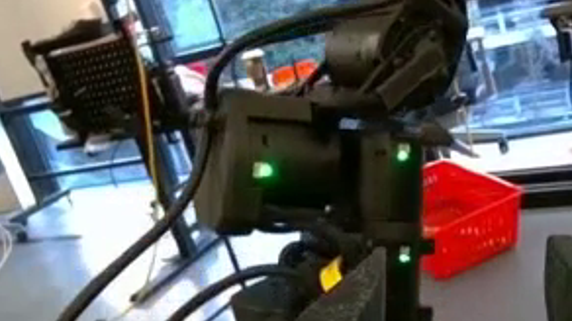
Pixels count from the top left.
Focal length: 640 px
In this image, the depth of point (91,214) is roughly 4.20 m.
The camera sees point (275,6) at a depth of 3.59 m.
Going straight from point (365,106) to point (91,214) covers 4.07 m.
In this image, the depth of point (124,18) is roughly 2.31 m.
